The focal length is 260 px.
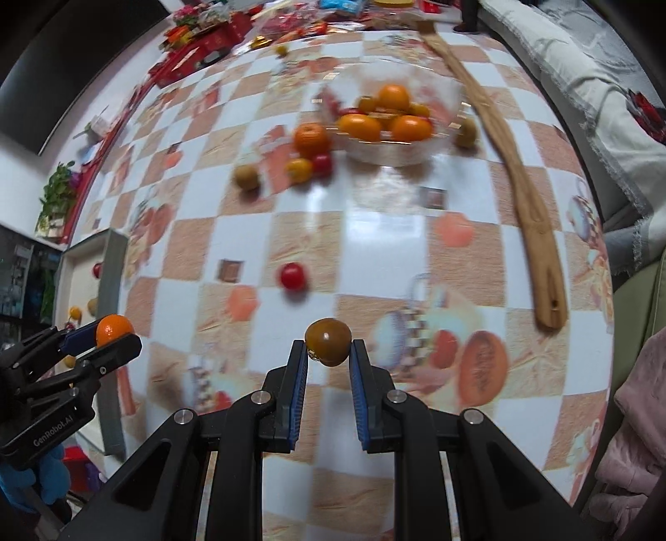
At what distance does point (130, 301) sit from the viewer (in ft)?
0.78

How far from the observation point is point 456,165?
18.5 cm

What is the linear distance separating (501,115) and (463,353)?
23.9 centimetres

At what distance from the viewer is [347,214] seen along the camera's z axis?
0.20 meters

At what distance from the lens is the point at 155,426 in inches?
7.71

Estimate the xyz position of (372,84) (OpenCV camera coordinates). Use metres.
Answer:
(0.044, -0.195, 0.192)

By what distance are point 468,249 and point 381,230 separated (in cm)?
6.7

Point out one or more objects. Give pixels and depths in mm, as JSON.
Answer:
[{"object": "long wooden stick", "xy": [520, 183], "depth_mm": 157}, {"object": "small brown-green fruit", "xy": [328, 341], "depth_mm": 113}, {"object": "kiwi", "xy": [247, 176], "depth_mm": 206}, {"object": "red cherry tomato", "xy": [292, 275], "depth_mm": 178}, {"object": "small yellow fruit", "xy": [299, 169], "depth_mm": 195}]

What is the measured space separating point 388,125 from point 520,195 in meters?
0.12

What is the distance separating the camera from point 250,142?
0.24 metres

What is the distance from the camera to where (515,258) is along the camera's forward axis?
0.16 m

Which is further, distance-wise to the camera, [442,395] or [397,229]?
[397,229]

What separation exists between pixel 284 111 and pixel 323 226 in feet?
0.55

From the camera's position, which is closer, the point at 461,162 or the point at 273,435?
the point at 273,435

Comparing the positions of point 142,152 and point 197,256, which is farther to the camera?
point 142,152

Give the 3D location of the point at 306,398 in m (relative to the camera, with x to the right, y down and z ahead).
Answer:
(-0.015, 0.083, 0.171)

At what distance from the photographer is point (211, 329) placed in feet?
0.66

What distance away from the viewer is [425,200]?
0.605 ft
